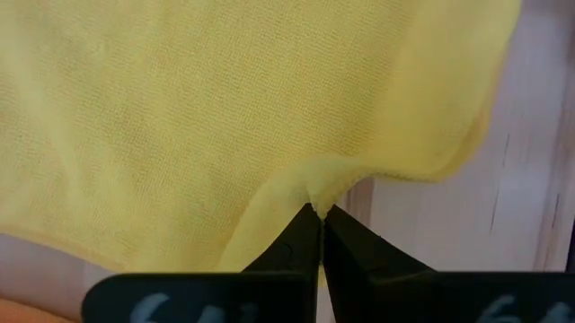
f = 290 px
What's the z-distance of the spot at (317, 225) from the camera in metres? Return JSON.
Answer:
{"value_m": 0.084}
Please report the distance between the lens and the spot at (104, 29). [metres] Return JSON.
Answer:
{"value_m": 0.140}
Report the depth value at the spot at (304, 135). [metres] Return JSON.
Answer:
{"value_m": 0.153}
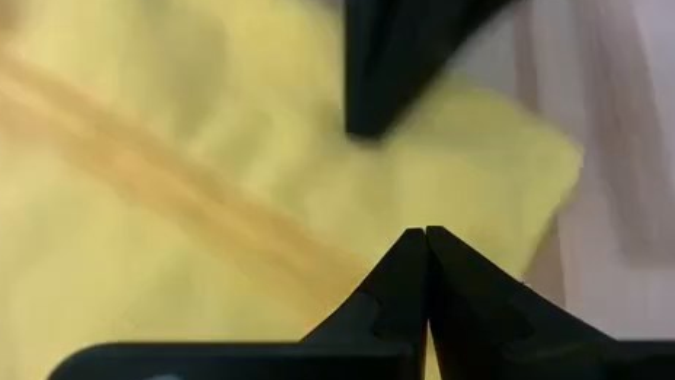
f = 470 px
What's the z-distance of the spot at (63, 118) from the camera in metres? Return JSON.
Answer:
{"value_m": 0.162}
Please report the distance between the lens and the spot at (277, 136). [metres] Return JSON.
Answer:
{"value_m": 0.160}
Report the depth value at the spot at (258, 12). [metres] Return JSON.
Answer:
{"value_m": 0.183}
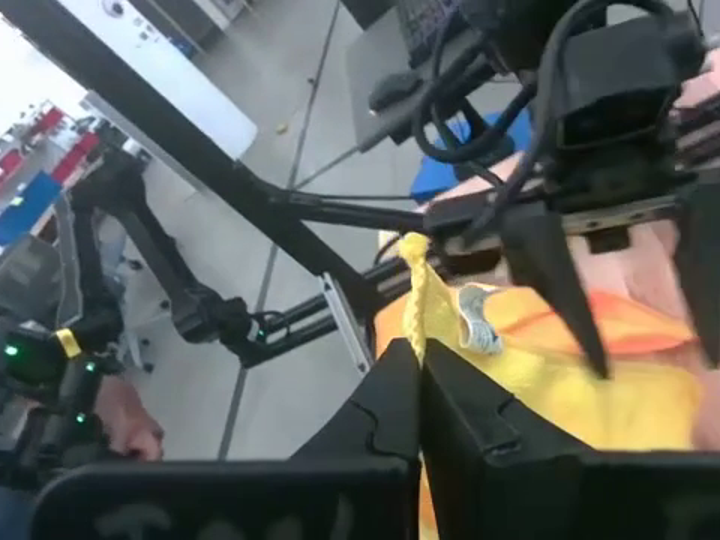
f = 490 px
What's the z-distance of the spot at (591, 315) from the camera in metres? Return JSON.
Answer:
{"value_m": 0.224}
Please report the distance between the lens and the spot at (377, 194). [metres] Return JSON.
Answer:
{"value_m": 2.609}
Report the depth value at the spot at (378, 66). [metres] Return JSON.
Answer:
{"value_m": 1.094}
